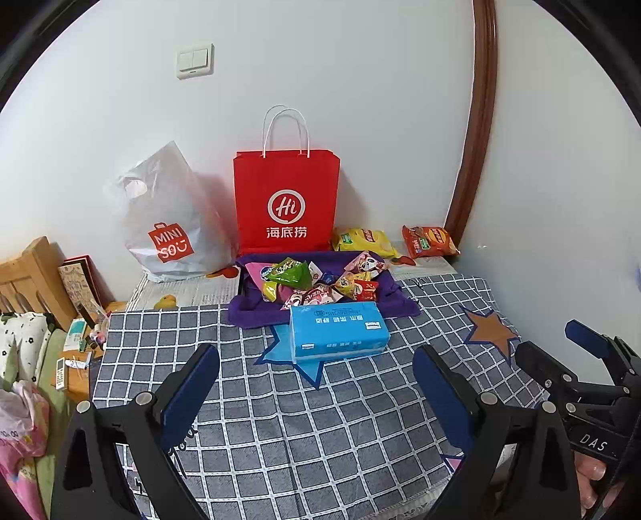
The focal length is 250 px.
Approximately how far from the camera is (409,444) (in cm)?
27.5

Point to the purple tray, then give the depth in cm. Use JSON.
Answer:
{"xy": [248, 312], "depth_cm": 42.4}

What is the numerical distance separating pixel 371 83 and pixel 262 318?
61.0 centimetres

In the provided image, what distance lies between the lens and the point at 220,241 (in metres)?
0.548

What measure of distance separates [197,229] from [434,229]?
0.697 m

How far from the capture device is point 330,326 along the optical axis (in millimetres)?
385

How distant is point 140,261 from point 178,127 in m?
0.335

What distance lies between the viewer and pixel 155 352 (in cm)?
36.6

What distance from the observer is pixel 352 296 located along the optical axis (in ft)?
1.640

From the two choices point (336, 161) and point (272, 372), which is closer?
point (272, 372)

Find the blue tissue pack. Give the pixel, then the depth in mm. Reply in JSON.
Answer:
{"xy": [339, 332], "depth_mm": 376}

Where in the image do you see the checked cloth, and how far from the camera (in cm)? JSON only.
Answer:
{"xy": [281, 420], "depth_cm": 30.0}

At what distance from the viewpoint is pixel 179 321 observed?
42.6 cm

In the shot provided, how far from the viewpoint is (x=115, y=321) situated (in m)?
0.381

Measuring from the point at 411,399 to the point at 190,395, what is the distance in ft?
1.144

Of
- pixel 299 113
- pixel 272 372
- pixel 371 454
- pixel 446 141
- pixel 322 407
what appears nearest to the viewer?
pixel 371 454

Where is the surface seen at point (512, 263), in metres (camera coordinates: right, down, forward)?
(0.566, -0.042, 0.543)

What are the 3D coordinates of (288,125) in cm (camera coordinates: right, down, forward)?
(-6.5, -36.6, 50.9)

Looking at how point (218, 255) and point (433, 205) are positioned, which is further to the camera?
point (433, 205)

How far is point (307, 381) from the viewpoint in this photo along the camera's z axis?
1.195ft
